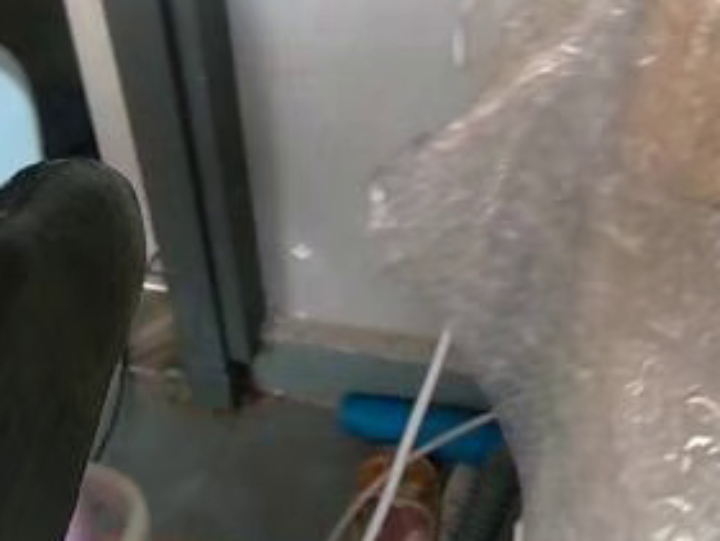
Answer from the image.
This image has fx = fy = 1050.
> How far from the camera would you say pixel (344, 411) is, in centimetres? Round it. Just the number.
102
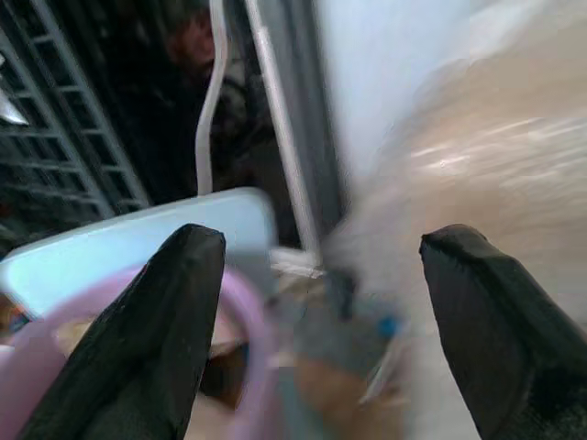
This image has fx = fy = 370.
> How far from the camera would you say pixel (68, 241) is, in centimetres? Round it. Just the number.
50
